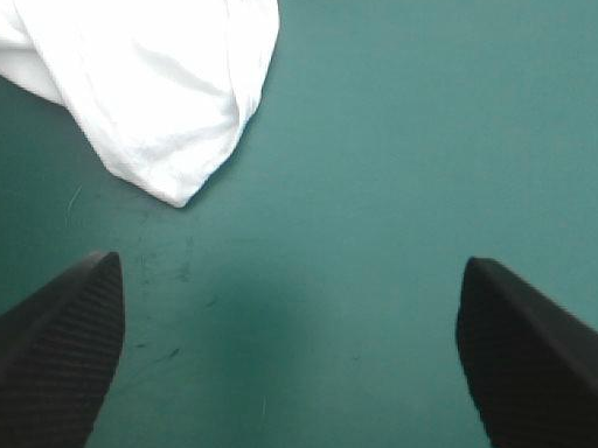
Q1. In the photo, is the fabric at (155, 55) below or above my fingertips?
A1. above

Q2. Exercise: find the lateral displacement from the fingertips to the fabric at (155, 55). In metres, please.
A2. 0.082 left

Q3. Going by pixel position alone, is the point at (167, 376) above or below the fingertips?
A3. below

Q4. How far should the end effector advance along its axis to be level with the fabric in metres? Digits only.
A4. 0.249

